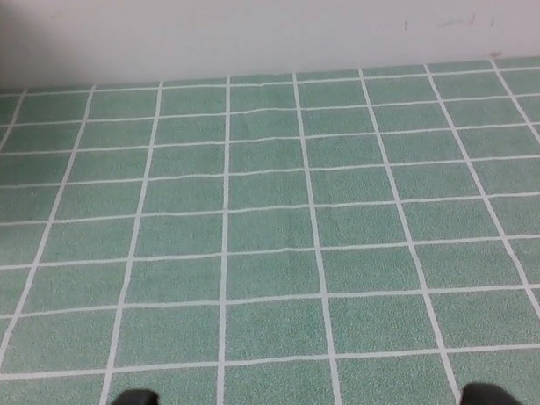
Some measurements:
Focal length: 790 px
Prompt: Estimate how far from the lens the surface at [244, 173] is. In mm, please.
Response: Roughly 467 mm.

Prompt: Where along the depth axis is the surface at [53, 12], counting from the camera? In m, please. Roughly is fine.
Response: Approximately 0.55 m.

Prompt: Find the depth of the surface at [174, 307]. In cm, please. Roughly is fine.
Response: Close to 37 cm.

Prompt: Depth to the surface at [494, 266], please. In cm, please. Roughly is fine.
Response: Approximately 38 cm.

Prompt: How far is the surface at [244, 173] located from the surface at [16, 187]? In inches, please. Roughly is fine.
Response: roughly 5 in

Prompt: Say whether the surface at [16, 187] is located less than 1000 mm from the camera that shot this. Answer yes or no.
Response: yes

